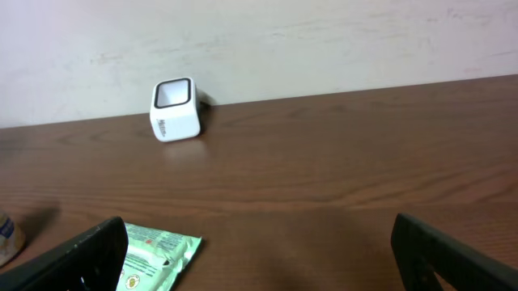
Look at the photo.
The lateral and vertical move bringing the gripper in line with the teal packet is 10 cm left and 13 cm down.
To be level with the teal packet, the gripper must still advance 12 cm.
